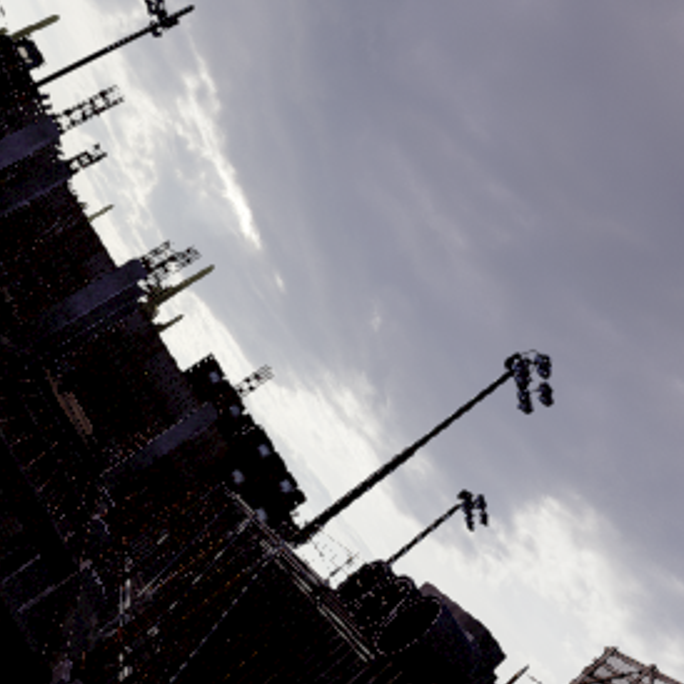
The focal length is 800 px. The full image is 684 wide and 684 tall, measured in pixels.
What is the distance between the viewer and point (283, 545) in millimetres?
18952

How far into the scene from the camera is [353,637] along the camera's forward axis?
1662 centimetres

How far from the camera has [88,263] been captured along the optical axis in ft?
175

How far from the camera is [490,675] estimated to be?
23.8m

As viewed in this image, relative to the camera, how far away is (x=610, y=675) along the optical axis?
1323cm

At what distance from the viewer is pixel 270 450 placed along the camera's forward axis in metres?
61.2

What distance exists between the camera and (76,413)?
30268mm
